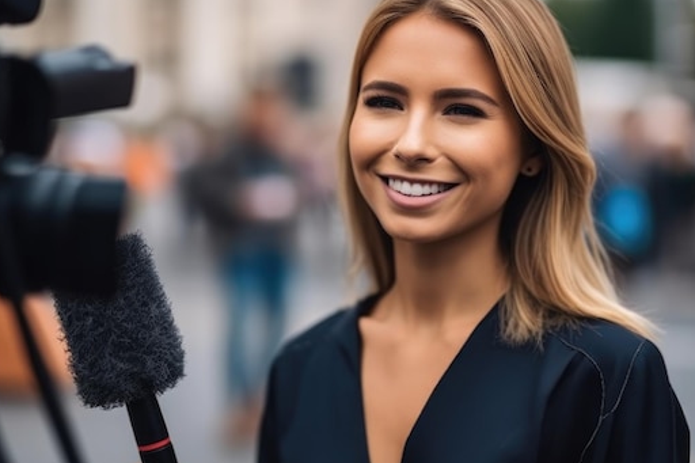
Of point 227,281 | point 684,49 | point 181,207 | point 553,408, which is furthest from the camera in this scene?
point 684,49

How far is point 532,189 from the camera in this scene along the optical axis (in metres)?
2.26

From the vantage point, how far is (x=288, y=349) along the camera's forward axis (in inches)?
94.3

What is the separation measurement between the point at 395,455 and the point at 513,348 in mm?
245

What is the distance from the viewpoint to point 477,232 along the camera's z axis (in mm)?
2207

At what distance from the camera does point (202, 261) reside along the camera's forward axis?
57.6ft

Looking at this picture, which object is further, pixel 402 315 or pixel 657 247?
pixel 657 247

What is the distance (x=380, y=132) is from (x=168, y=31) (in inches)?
2048

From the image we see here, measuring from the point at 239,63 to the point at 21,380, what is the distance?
46.1m

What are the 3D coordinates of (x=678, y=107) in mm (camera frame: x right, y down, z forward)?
(3395, -1269, 14244)

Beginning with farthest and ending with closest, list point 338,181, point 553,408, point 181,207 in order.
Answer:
point 181,207
point 338,181
point 553,408

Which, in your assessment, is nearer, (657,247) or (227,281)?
(227,281)

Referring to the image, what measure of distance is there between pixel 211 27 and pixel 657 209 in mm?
41493

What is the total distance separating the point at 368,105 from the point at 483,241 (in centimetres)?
29

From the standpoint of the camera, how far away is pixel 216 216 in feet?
26.0

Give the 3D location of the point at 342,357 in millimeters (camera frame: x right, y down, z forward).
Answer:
(-8, 207, 2275)

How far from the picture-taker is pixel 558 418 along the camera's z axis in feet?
6.50

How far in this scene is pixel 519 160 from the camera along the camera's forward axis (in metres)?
2.17

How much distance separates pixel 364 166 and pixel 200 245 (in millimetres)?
17259

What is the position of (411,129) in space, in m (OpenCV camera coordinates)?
(0.10, -0.15, 2.09)

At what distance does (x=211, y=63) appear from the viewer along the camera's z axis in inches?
2077

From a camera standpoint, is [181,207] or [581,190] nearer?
[581,190]

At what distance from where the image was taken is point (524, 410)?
2010 millimetres
